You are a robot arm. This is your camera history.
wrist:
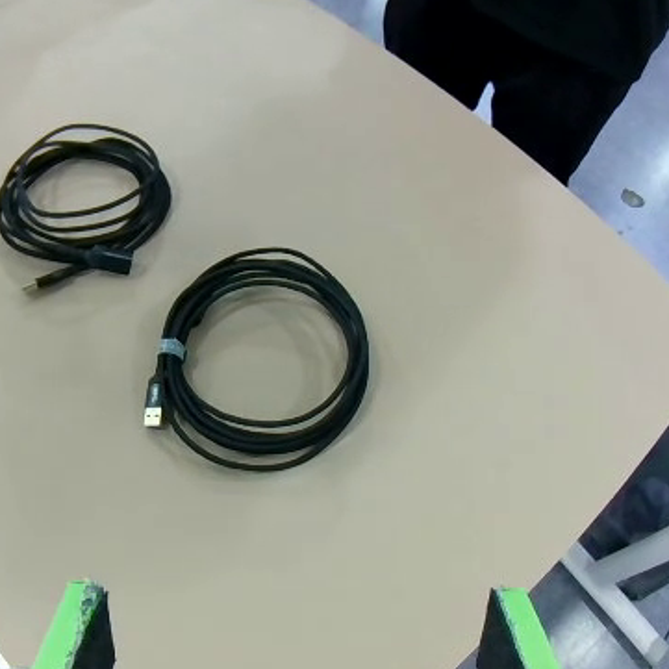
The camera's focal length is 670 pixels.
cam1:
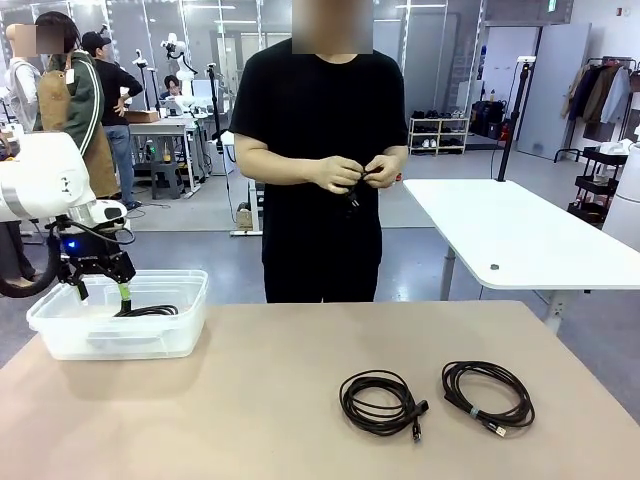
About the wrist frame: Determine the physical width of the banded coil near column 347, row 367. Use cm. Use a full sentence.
Measured across, the banded coil near column 347, row 367 comes to 14.2 centimetres.
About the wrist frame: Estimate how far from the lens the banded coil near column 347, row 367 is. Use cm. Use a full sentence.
From the lens, the banded coil near column 347, row 367 is about 44.8 centimetres away.
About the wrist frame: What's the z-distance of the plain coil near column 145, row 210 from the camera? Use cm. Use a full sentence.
From the look of it, the plain coil near column 145, row 210 is 50.5 centimetres from the camera.
